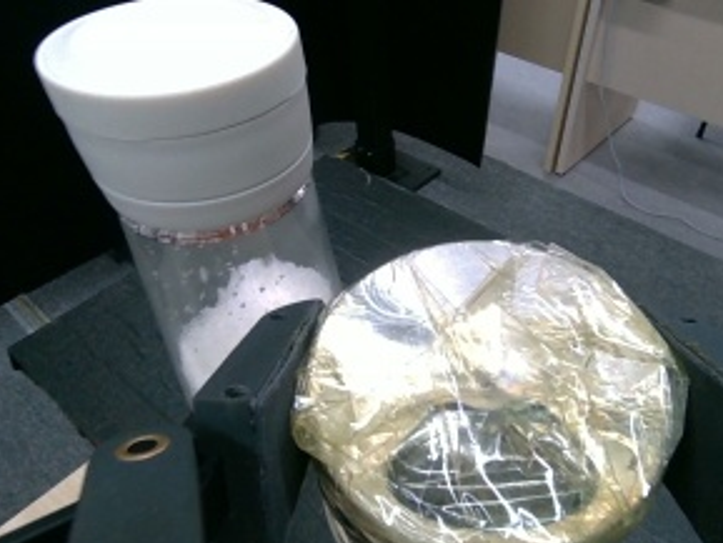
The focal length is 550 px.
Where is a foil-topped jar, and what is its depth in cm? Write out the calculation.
Location: (489, 414)
Endpoints: (293, 419), (681, 419)
Span in the image = 681 - 293 = 388 px
True span ≈ 5.5 cm
Distance from the camera = focal length × true span / span in the image = 550 × 5.5 / 388 = 7.8 cm
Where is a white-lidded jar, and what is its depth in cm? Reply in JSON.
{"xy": [171, 76], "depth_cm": 11.3}
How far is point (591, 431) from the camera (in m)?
0.07
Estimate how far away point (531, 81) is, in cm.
227.9
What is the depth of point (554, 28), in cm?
154.5
